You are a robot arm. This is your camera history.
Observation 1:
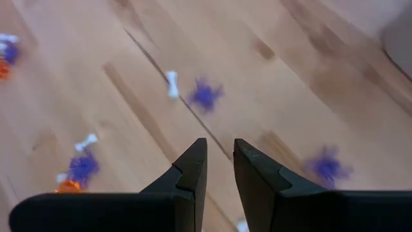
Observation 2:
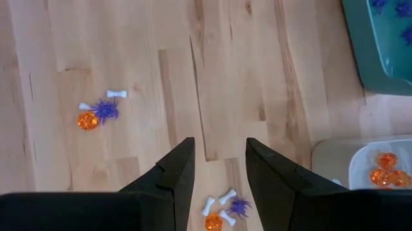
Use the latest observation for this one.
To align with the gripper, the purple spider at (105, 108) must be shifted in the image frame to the right.
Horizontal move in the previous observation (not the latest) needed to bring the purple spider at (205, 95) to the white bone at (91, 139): left.
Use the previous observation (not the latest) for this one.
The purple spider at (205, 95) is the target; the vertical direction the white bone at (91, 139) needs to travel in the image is up.
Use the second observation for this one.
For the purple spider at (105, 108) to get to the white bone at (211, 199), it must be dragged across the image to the right.
